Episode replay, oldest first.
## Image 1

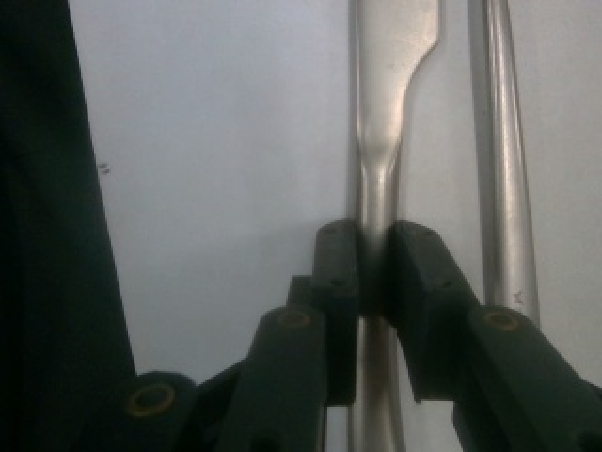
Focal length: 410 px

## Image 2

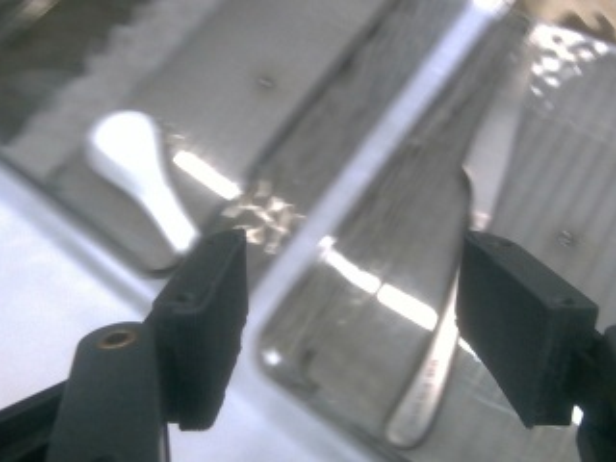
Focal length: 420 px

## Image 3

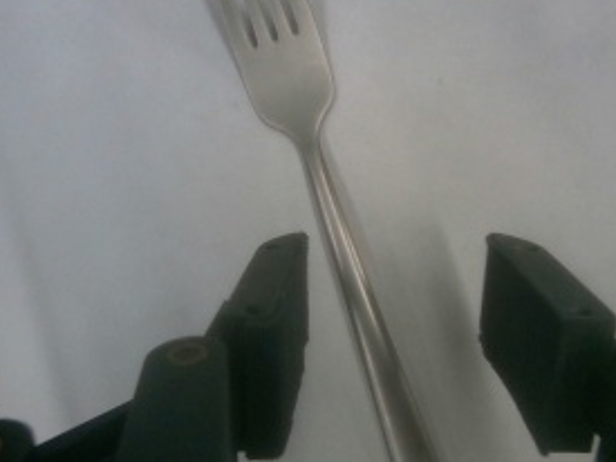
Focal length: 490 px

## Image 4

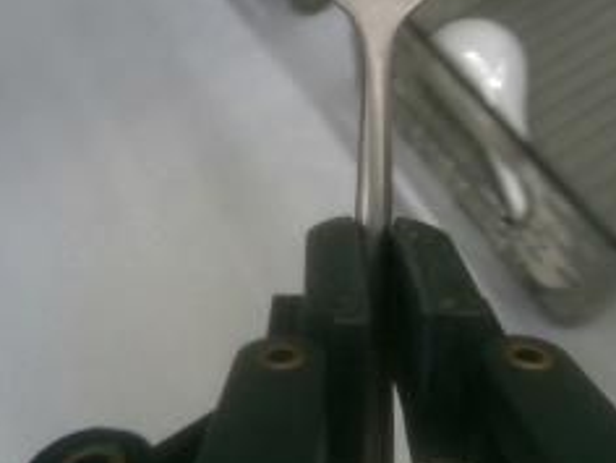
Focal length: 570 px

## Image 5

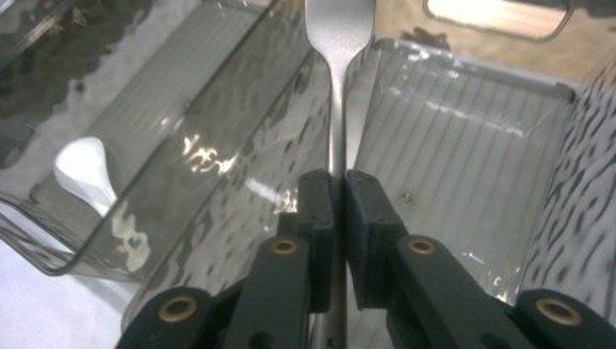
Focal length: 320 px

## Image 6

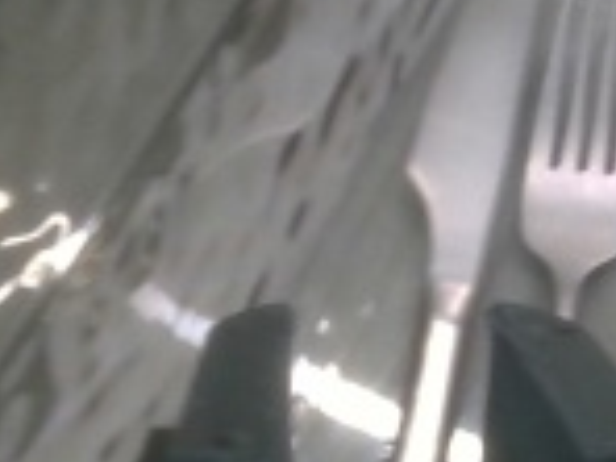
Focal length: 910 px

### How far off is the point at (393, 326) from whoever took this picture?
0.192 metres or so.

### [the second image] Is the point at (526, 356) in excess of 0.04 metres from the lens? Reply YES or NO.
YES

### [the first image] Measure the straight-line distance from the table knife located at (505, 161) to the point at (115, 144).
Close to 0.102 metres.

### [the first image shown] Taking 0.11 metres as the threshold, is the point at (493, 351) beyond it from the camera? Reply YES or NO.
NO

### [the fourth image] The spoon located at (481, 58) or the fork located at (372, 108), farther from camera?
I'd go with the spoon.

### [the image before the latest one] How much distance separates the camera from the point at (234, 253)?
It's 0.208 metres away.

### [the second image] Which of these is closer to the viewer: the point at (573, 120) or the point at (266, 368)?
The point at (266, 368) is nearer the lens.

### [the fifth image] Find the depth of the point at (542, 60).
Approximately 0.221 metres.

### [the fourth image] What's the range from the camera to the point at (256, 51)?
I'd estimate 0.286 metres.

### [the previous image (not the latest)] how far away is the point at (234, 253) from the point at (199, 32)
It comes to 0.219 metres.

